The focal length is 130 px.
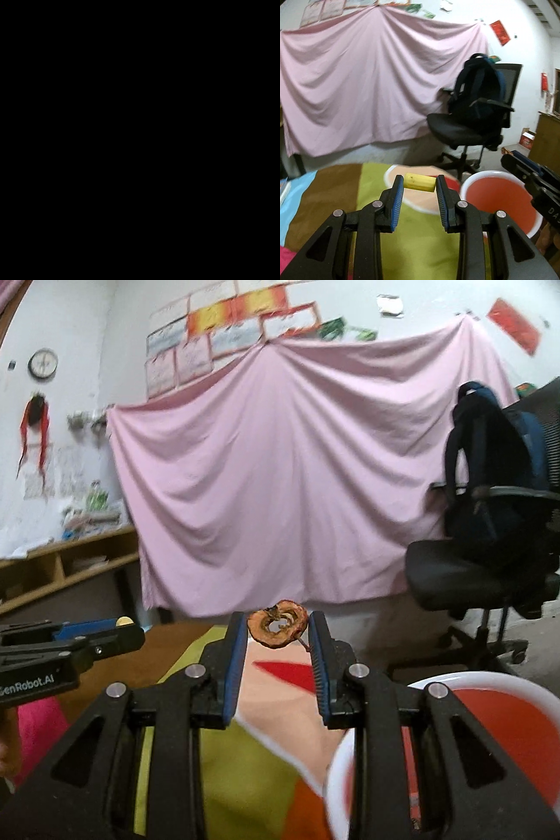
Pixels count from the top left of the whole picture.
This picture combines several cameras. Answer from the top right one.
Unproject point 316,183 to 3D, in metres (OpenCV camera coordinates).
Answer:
(-0.257, 0.105, 0.242)

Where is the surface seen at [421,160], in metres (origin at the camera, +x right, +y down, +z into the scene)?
(0.018, 0.196, 1.267)

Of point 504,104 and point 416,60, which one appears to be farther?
point 416,60

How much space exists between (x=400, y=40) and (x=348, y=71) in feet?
1.439

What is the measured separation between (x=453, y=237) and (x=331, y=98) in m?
0.991

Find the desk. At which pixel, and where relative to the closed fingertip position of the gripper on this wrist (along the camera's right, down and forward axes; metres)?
(400, 247), offset (-0.027, 0.115, 0.013)

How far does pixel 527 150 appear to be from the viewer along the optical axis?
1641 mm

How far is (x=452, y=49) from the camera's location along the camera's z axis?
898 mm

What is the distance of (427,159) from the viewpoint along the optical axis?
4.224 ft

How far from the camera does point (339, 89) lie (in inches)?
29.51

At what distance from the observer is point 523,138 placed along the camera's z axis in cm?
179.5

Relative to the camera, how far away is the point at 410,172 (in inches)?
12.74

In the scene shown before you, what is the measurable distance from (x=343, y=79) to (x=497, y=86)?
37.77 inches

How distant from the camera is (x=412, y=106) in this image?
101.2 cm

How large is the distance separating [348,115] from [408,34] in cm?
75.6

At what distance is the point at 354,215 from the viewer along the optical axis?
0.210 ft

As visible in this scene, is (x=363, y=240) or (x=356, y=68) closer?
(x=363, y=240)

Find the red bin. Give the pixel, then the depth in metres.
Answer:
(497,196), 0.386 metres

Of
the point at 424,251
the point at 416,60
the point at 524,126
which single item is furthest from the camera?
the point at 524,126
